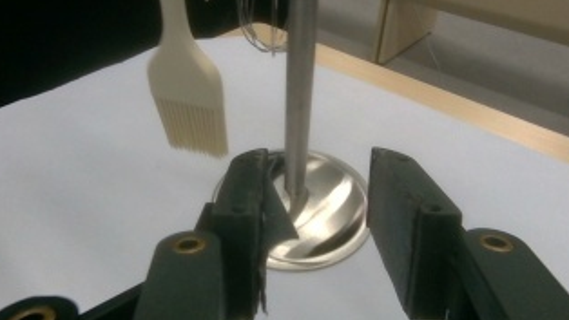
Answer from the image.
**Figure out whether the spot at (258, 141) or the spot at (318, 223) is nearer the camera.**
spot at (318, 223)

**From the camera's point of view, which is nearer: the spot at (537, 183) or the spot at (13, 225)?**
spot at (13, 225)

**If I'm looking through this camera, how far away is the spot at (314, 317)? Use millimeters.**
282

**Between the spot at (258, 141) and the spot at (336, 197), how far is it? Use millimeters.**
115

